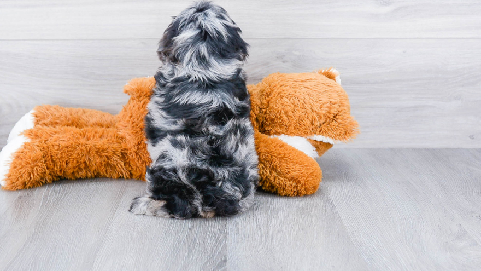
Prompt: Determine the physical width of the black and white puppy located at (200, 120).
A) 14.5cm
B) 6.8cm
Response: A)

Prompt: What's the camera depth reading for the orange plush fox toy located at (125, 153)?
A) 98.9cm
B) 337.3cm
C) 148.8cm
D) 224.1cm
Response: A)

Prompt: Estimate the camera's range to the black and white puppy located at (200, 120).
A) 86.4cm
B) 19.6cm
C) 41.1cm
D) 181.5cm
Response: A)

Prompt: Distance, the black and white puppy located at (200, 120) to the orange plush fox toy located at (125, 153)?
A) 34.8cm
B) 18.0cm
C) 9.3cm
D) 67.2cm
Response: B)

